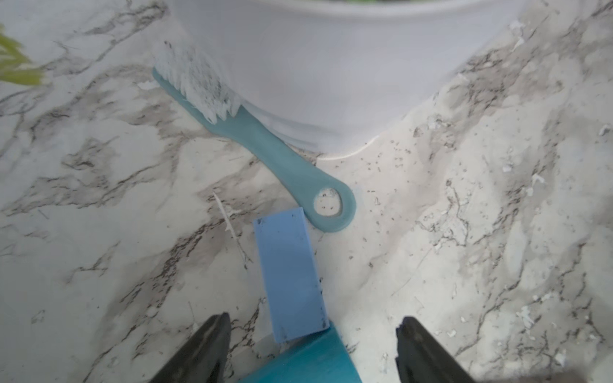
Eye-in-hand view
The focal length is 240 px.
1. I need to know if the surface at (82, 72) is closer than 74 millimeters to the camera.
No.
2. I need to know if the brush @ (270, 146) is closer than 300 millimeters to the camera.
Yes.
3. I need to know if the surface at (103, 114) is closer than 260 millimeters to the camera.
Yes.
